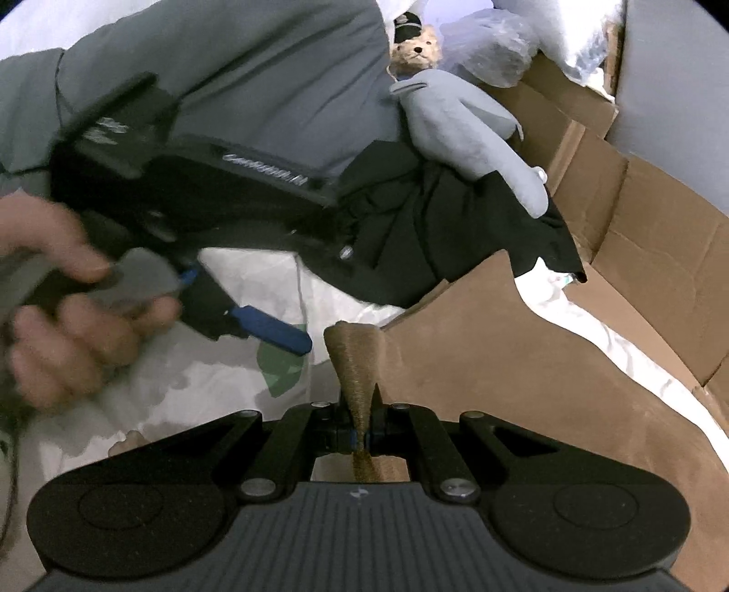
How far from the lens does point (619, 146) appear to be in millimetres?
390

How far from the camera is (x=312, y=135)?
40.5 cm

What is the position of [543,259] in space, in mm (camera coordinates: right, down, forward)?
(253, -76, 433)

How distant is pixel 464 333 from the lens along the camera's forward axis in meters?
0.295

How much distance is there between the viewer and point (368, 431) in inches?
3.86

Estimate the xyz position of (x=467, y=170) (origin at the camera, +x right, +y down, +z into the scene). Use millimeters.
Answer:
(132, -188, 404)

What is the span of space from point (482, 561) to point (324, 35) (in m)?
0.544

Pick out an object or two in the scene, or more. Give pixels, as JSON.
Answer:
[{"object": "tan garment", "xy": [524, 364]}]

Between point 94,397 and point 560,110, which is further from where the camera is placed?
point 560,110

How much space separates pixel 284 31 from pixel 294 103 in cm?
11.6

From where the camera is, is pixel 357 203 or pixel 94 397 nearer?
pixel 94 397

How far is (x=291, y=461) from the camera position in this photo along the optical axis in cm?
6.7

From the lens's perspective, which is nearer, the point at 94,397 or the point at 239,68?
the point at 94,397

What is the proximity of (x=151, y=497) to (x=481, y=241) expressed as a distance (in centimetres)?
36.2

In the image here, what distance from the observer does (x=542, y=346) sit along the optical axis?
28.9 centimetres

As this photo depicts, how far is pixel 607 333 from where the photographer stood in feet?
1.149

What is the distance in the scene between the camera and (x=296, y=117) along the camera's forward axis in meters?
0.393

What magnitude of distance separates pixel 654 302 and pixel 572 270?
0.510 ft
